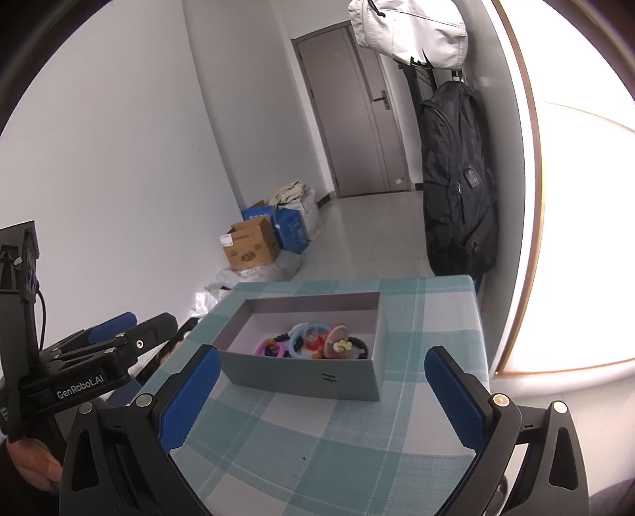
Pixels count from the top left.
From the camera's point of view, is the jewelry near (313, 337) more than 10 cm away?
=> yes
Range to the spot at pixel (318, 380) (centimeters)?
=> 21.1 cm
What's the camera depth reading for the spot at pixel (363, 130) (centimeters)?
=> 217.0 cm
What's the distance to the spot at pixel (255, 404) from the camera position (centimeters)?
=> 23.7 cm
